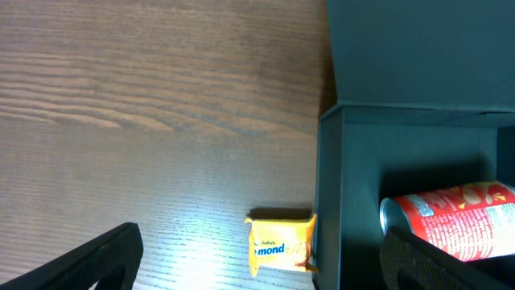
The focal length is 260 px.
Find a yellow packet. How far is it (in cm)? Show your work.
Location: (279, 238)
Edge pixels: (249, 247), (310, 244)
Size in the image = sqrt((310 - 249)^2 + (247 - 244)^2) = 61 px
Real size: about 6.2 cm
Distance from the camera = focal length * real size / size in the image = 260 * 6.2 / 61 = 26.4 cm
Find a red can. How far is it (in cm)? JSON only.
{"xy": [460, 217], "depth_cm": 21.9}
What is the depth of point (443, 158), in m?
0.286
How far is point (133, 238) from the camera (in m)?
0.090
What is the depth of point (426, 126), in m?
0.288
